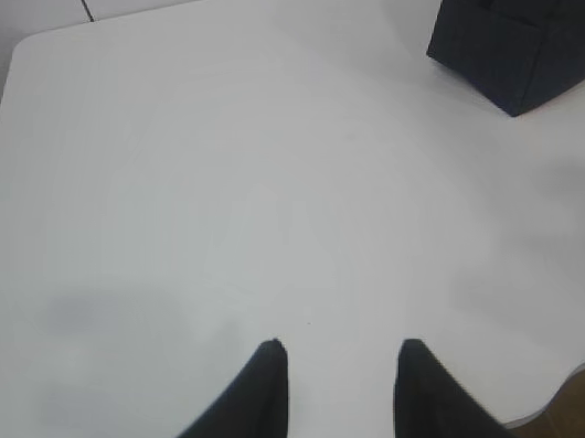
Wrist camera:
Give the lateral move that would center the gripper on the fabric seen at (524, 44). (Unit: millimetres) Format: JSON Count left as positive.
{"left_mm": -140}
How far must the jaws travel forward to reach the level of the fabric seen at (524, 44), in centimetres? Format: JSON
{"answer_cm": 33.4}
